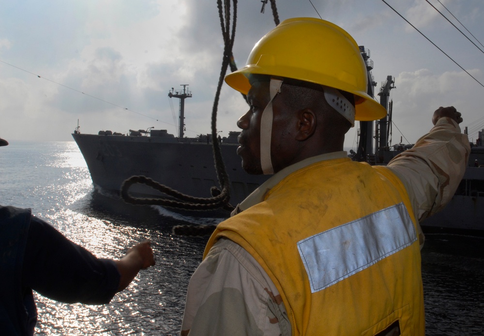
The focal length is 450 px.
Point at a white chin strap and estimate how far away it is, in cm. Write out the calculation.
Position in the image: (268, 128)
Endpoints: (264, 174), (273, 79)
Size in the image = sqrt((273 - 264)^2 + (174 - 79)^2) = 95 px
Physical size ≈ 16.9 cm
Depth = focal length * physical size / size in the image = 450 * 16.9 / 95 = 80.1 cm
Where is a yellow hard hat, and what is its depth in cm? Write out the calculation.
Position in the image: (312, 61)
Endpoints: (254, 46), (367, 77)
Size in the image = sqrt((367 - 254)^2 + (77 - 46)^2) = 117 px
Physical size ≈ 22.1 cm
Depth = focal length * physical size / size in the image = 450 * 22.1 / 117 = 85.0 cm
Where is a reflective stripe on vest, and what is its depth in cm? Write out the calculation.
Position in the image: (355, 245)
Endpoints: (306, 268), (410, 220)
Size in the image = sqrt((410 - 306)^2 + (268 - 220)^2) = 115 px
Physical size ≈ 17.4 cm
Depth = focal length * physical size / size in the image = 450 * 17.4 / 115 = 68.1 cm
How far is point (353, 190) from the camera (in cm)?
71.5
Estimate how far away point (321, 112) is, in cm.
80.8
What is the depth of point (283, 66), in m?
0.826
